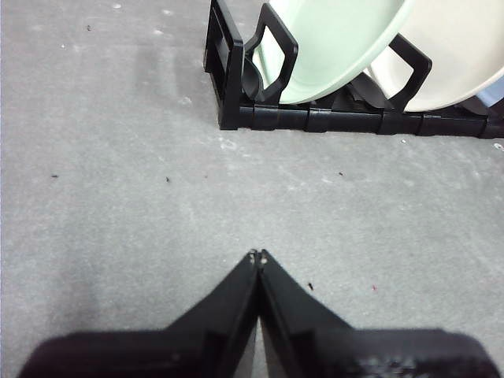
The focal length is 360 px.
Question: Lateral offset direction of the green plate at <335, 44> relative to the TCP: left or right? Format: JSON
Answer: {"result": "right"}

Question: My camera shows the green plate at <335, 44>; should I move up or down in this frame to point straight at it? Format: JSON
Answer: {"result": "up"}

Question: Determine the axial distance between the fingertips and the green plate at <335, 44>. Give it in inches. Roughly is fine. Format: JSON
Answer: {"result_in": 9}

